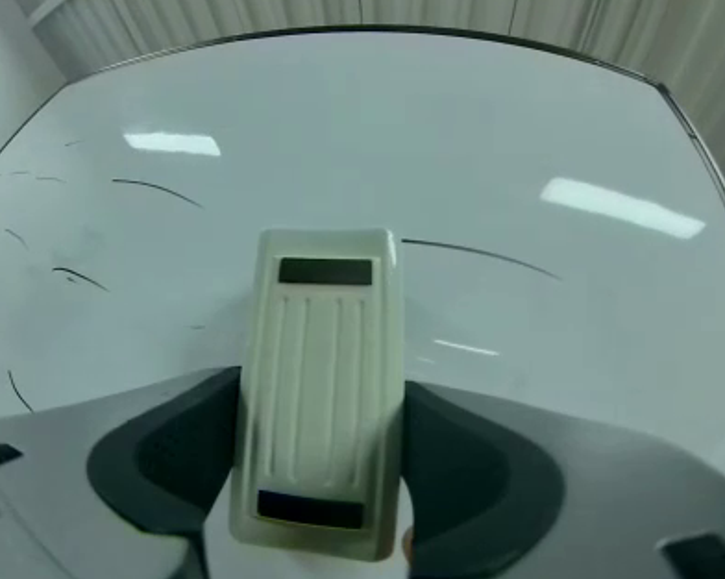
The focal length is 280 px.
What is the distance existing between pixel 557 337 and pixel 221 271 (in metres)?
0.165

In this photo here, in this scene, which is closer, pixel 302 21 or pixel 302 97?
pixel 302 97

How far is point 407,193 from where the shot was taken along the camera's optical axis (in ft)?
0.484

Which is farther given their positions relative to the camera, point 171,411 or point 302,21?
point 302,21

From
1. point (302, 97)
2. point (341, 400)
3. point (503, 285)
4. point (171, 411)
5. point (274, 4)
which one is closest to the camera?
point (171, 411)

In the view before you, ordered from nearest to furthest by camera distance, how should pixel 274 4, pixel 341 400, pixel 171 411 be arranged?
pixel 171 411 → pixel 341 400 → pixel 274 4

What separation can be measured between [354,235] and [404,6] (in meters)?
1.426

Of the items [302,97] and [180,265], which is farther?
[302,97]

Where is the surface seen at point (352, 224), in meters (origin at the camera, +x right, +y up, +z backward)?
(-0.005, 0.033, -0.142)

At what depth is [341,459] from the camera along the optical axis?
7.9 cm

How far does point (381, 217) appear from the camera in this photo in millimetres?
143

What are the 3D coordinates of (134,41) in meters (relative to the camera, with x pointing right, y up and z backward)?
(-1.579, 1.674, -1.084)

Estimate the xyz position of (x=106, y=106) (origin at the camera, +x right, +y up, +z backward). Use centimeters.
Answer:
(-36.1, 24.6, -24.4)

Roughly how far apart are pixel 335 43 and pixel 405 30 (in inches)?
3.41

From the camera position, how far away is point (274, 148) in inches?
6.69

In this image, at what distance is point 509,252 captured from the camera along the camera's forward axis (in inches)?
5.15

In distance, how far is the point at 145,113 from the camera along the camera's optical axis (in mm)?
216

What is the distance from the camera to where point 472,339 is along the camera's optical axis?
0.117m

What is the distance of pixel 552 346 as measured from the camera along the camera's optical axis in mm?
113

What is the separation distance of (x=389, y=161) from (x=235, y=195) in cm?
9.8

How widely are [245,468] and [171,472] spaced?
2.9cm

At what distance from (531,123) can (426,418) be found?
8.10 inches

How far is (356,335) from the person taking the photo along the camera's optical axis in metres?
0.088
